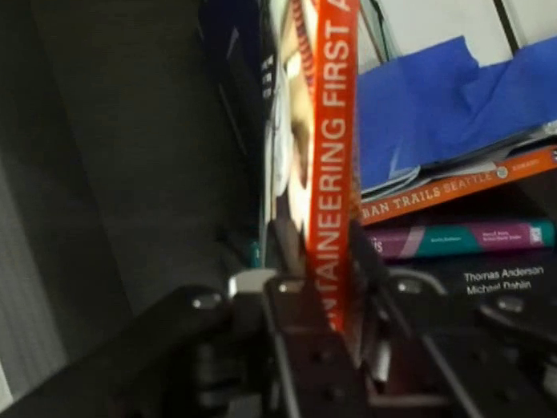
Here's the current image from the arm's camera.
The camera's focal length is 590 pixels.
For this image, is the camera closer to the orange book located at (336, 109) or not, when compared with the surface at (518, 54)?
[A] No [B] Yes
[B]

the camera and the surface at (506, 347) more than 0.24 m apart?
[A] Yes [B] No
[B]

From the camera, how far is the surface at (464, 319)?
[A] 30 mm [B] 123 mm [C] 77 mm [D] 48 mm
[B]

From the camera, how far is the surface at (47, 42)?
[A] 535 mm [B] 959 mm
[A]

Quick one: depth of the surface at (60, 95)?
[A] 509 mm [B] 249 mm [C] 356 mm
[A]

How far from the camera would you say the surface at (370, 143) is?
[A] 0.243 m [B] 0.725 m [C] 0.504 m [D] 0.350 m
[D]

